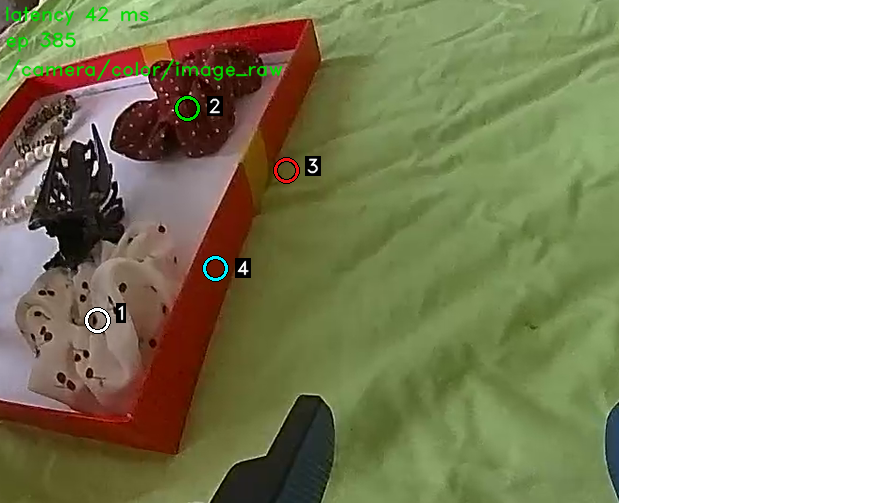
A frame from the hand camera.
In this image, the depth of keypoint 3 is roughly 0.295 m.
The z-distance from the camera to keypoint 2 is 0.310 m.
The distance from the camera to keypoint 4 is 0.244 m.
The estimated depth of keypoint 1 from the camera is 0.215 m.
